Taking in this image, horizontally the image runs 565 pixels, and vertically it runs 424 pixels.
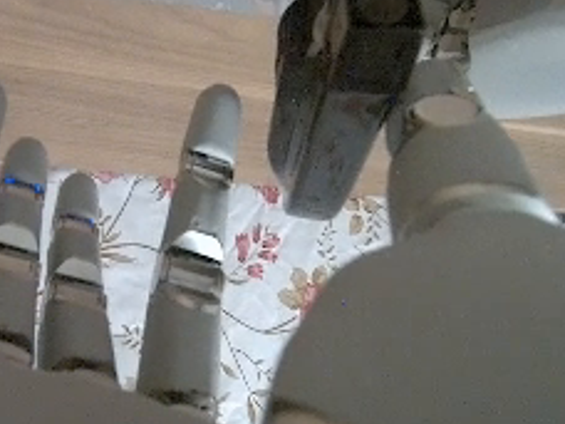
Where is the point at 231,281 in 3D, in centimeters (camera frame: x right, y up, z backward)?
(-5.9, -7.1, -60.9)

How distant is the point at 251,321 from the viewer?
1.990 feet

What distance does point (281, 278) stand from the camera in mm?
634

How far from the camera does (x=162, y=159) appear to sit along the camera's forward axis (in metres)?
0.558

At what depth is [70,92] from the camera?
428mm

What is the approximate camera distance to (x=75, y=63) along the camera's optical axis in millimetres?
398

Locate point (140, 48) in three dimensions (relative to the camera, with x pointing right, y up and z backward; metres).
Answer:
(-0.105, 0.110, -0.394)

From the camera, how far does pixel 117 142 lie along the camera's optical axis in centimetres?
51.3

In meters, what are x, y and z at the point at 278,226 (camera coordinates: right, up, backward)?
(-0.009, -0.017, -0.651)

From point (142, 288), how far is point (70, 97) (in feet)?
0.692

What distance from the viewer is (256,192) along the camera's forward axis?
64.9cm

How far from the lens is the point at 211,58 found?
16.45 inches

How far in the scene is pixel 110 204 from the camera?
57.2 centimetres
